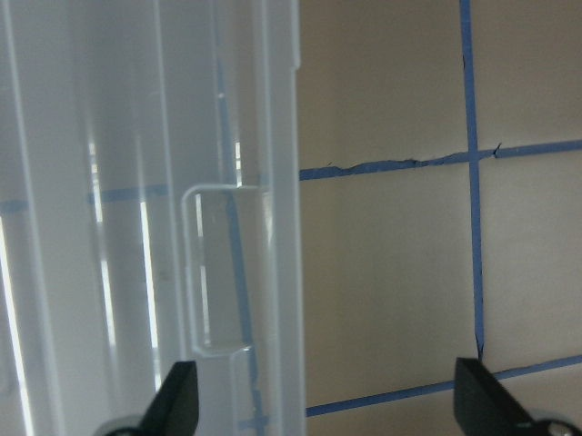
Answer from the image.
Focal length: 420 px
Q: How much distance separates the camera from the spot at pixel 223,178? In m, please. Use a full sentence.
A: Looking through the camera, the spot at pixel 223,178 is about 0.381 meters away.
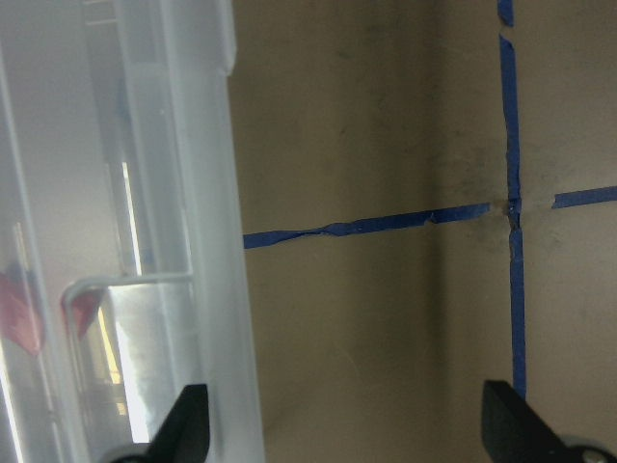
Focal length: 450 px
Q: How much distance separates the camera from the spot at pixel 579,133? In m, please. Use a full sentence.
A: Looking through the camera, the spot at pixel 579,133 is about 0.308 meters away.
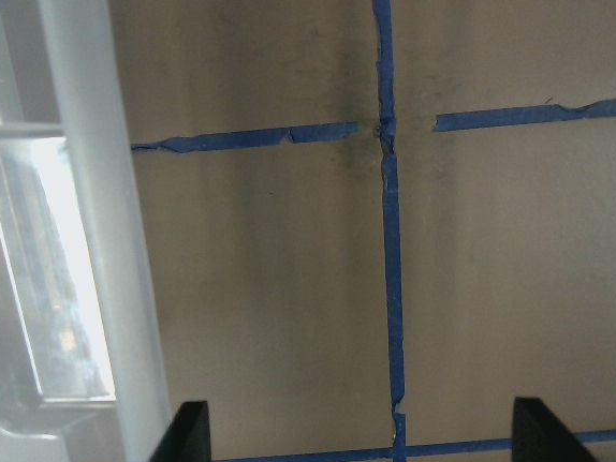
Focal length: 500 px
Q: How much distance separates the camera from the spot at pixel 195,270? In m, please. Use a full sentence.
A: Looking through the camera, the spot at pixel 195,270 is about 0.327 meters away.
